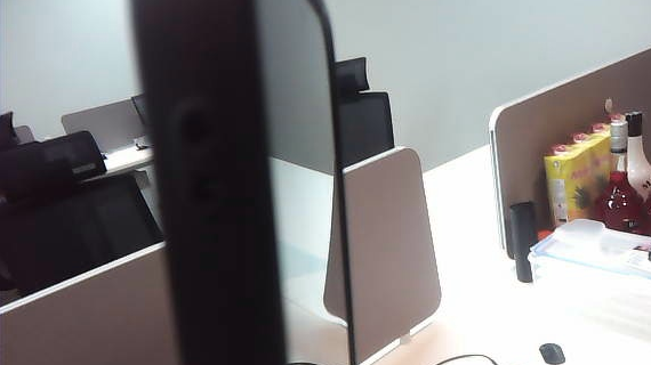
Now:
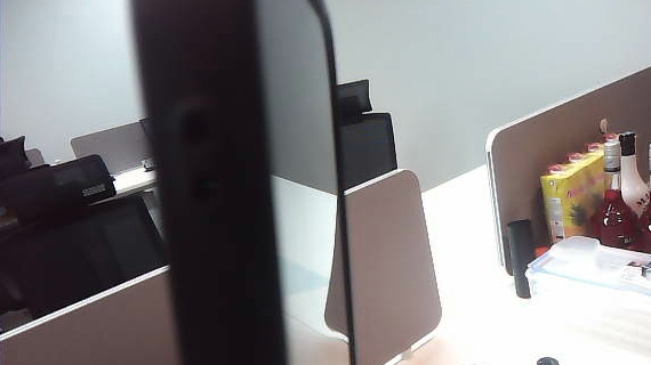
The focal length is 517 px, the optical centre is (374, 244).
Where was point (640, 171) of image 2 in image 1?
[646, 153]
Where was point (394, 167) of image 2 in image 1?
[392, 146]
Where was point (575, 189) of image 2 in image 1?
[579, 171]
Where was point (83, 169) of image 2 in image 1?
[74, 146]
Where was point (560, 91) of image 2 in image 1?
[561, 72]
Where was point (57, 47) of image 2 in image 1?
[47, 20]
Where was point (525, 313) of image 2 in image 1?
[527, 297]
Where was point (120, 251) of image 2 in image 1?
[112, 231]
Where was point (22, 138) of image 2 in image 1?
[9, 114]
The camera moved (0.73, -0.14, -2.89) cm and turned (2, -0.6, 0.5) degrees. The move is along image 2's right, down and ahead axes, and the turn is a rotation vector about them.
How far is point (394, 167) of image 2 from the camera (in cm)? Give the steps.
In image 1: (392, 146)
Lens distortion: small
Corrected for the turn = (392, 146) rotated by (-2, 0.6, -0.5) degrees = (397, 164)
Disparity in x = 397 − 394 = 3 px, too small to triangulate
Depth ≈ 266.6 cm
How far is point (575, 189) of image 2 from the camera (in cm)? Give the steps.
In image 1: (579, 171)
Lens distortion: small
Corrected for the turn = (579, 171) rotated by (-2, 0.6, -0.5) degrees = (584, 187)
Disparity in x = 584 − 575 = 9 px, too small to triangulate
Depth ≈ 107.9 cm
